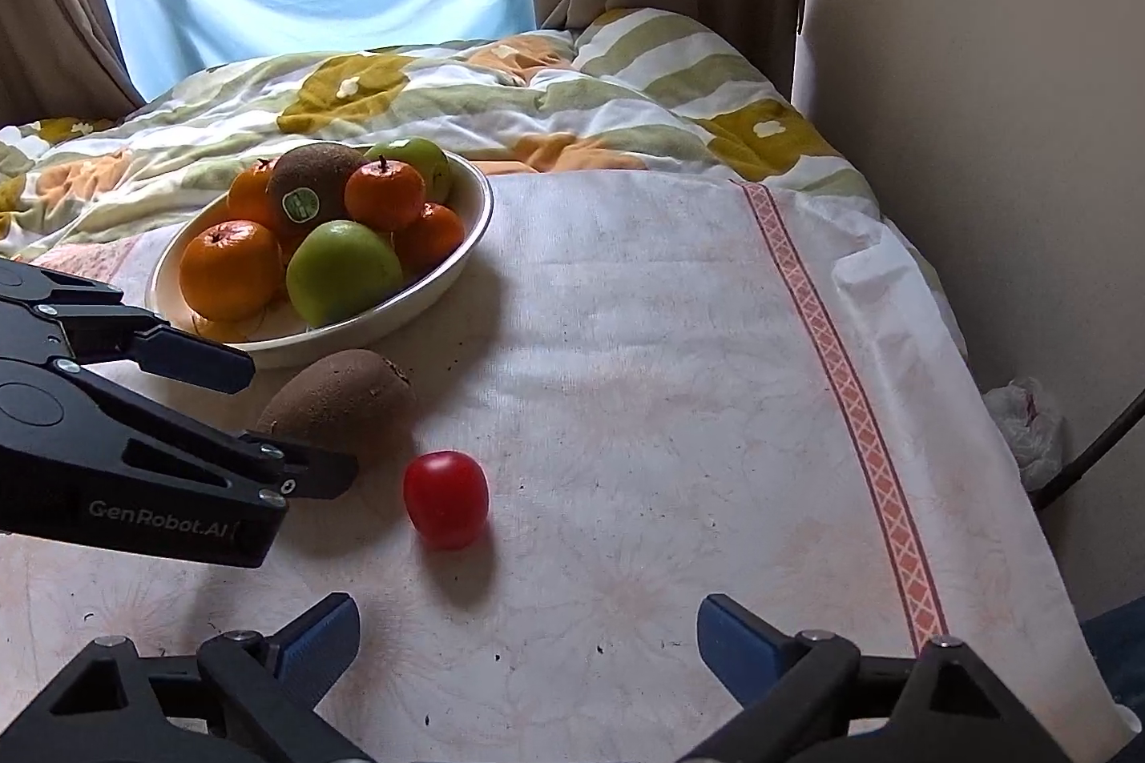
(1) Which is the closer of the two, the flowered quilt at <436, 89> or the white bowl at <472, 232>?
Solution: white bowl
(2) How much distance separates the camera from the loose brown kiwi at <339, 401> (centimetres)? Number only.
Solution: 21.5
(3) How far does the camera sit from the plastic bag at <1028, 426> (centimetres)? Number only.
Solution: 54.2
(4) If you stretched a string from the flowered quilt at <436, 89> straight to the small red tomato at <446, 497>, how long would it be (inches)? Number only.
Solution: 32.2
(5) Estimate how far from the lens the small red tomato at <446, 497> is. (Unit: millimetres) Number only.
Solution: 204
